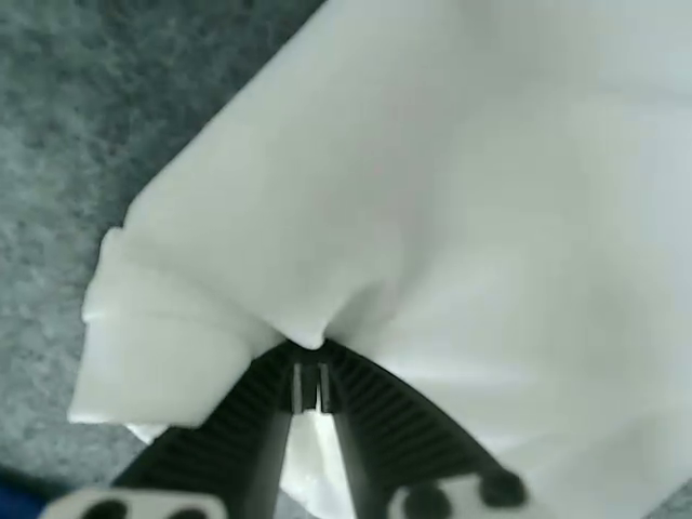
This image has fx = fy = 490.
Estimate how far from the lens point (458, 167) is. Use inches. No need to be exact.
Point (458, 167) sits about 6 inches away.
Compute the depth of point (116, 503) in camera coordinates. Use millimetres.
The depth is 82 millimetres.
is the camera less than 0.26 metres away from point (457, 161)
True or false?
true
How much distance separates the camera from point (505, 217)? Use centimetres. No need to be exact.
Its depth is about 15 centimetres.
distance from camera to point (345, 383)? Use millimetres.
It's 126 millimetres away.
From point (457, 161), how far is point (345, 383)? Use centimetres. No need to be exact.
Roughly 7 centimetres in a straight line.
